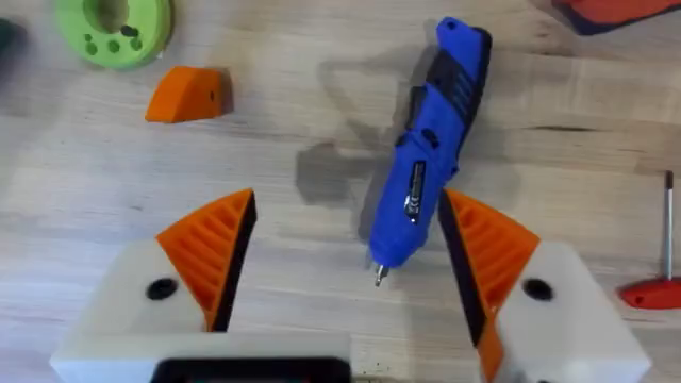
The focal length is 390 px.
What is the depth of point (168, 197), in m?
0.362
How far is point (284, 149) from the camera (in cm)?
34.7
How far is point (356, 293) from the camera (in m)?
0.376
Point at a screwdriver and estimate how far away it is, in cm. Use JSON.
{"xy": [426, 181], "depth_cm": 30.5}
